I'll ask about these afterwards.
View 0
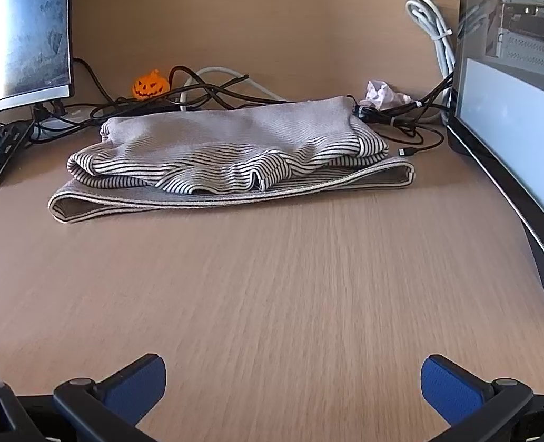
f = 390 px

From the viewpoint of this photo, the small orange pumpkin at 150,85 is 557 mm away.
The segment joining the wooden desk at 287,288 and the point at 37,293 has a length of 179 mm.
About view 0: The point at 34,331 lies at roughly 213 mm from the camera.
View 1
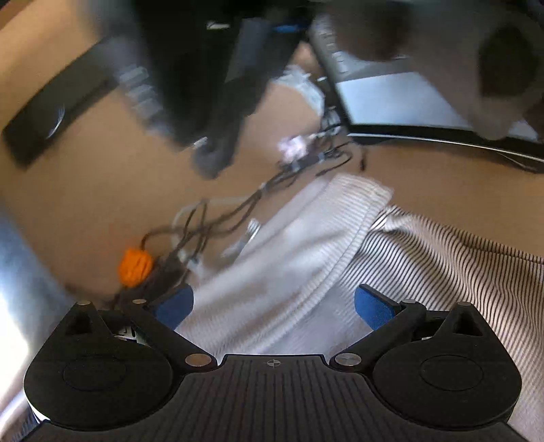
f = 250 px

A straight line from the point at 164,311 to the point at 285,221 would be 216 mm long.
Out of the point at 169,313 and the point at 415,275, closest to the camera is the point at 169,313.
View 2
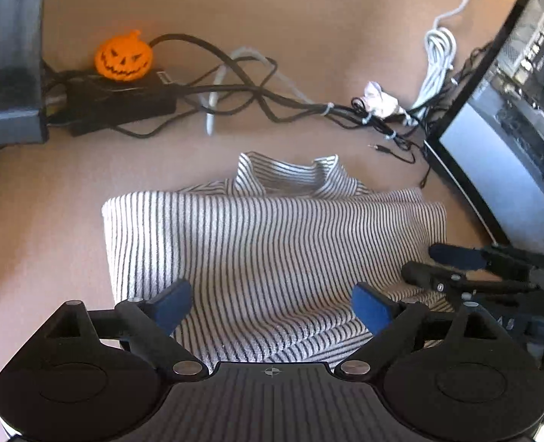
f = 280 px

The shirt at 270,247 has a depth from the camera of 175 mm.
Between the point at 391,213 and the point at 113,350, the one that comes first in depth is the point at 113,350.
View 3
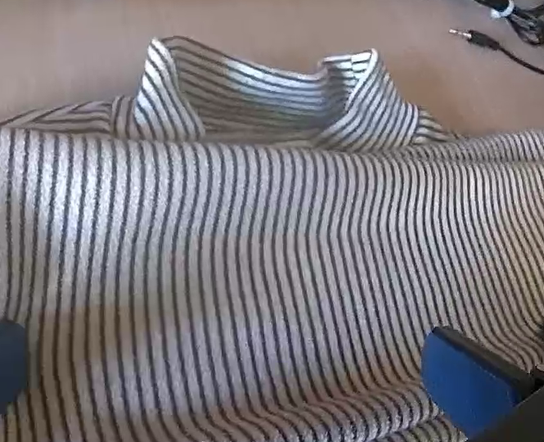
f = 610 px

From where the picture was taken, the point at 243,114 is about 210 mm away.
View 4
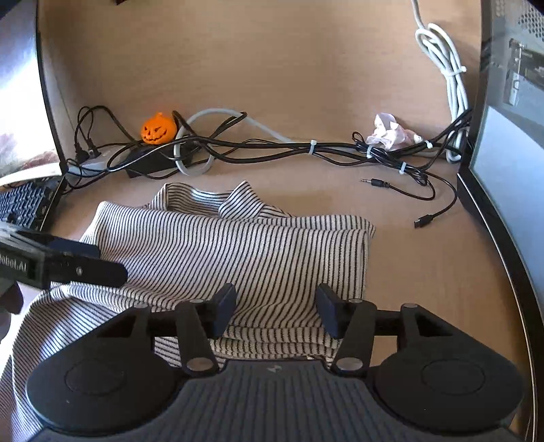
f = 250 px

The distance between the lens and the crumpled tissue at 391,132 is 280 mm.
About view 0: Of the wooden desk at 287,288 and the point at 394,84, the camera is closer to the wooden desk at 287,288.
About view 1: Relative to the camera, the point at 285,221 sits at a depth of 305 mm.
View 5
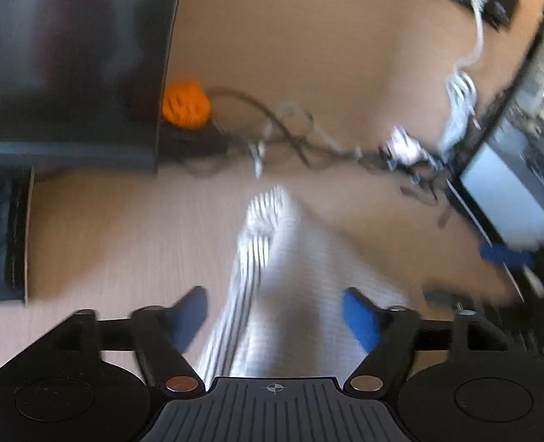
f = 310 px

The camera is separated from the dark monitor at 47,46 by 132 mm.
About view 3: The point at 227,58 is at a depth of 206 mm.
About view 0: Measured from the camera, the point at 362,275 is 252 mm away.
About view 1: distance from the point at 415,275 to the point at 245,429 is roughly 193 mm
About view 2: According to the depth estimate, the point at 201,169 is 239 mm from the camera.
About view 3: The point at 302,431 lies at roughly 152 mm from the camera.
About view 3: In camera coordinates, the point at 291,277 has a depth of 181 mm.
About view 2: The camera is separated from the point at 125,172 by 210 mm.
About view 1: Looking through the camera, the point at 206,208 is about 387 mm away.
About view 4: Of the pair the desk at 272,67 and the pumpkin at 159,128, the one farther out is the pumpkin.
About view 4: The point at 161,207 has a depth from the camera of 240 mm.
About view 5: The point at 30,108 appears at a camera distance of 155 mm.
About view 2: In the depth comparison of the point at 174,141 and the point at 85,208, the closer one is the point at 85,208.
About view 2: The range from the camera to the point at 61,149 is 199 mm.
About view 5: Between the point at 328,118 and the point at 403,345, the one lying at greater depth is the point at 328,118.
